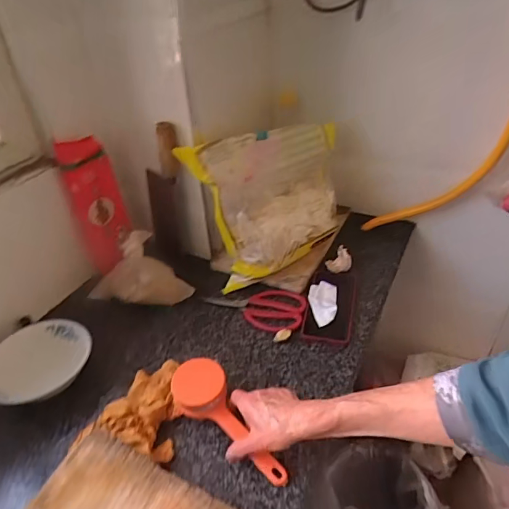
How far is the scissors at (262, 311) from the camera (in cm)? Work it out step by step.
Edge pixels: (208, 303), (299, 294)
Physical size across the line of sight ≈ 16.0 cm
Size in the image = sqrt((299 - 208)^2 + (303 - 294)^2) = 91 px
Focal length ≈ 430 px
Distance = focal length * physical size / size in the image = 430 * 16.0 / 91 = 75.6 cm
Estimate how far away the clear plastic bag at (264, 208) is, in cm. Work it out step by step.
Edge pixels: (194, 177), (335, 126)
Physical size across the line of sight ≈ 27.3 cm
Size in the image = sqrt((335 - 194)^2 + (177 - 126)^2) = 150 px
Distance = focal length * physical size / size in the image = 430 * 27.3 / 150 = 78.3 cm
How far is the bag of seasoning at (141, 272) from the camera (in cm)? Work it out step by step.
Edge pixels: (89, 293), (194, 292)
Physical size across the line of sight ≈ 18.6 cm
Size in the image = sqrt((194 - 89)^2 + (293 - 292)^2) = 105 px
Distance = focal length * physical size / size in the image = 430 * 18.6 / 105 = 76.2 cm
